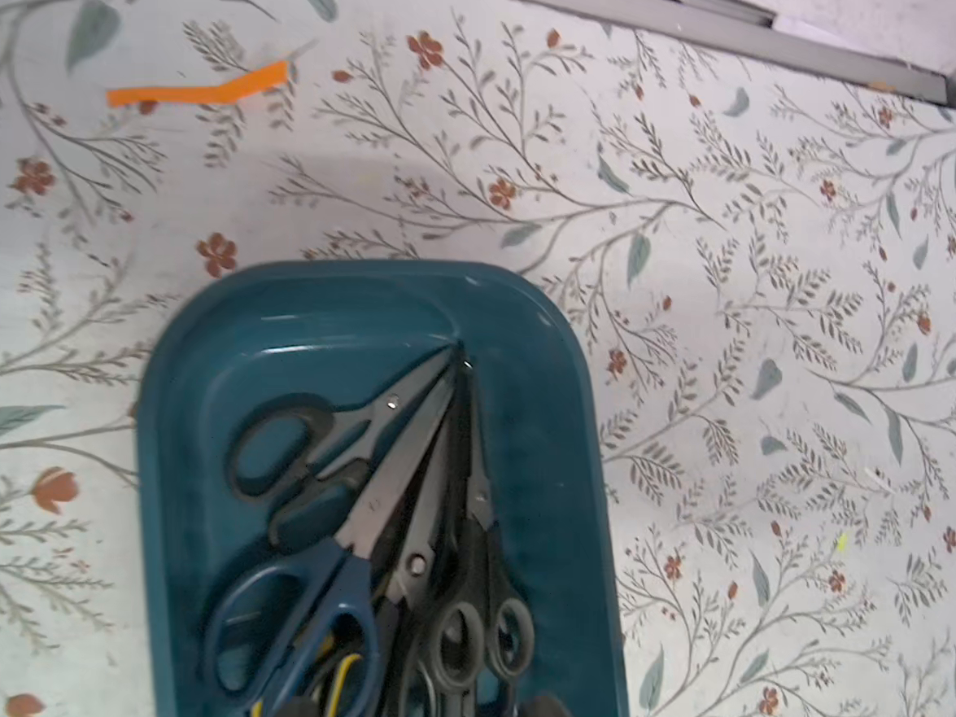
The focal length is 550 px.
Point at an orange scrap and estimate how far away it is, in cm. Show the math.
Pixel: (195, 91)
Endpoints: (117, 107), (290, 76)
Apparent size = √((290 − 117)² + (107 − 76)²) = 176 px
Actual size ≈ 6.8 cm
Distance from the camera = focal length × actual size ÷ apparent size = 550 × 6.8 ÷ 176 = 21.2 cm
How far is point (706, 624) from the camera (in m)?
0.291
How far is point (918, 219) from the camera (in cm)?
37.1
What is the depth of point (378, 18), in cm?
24.6
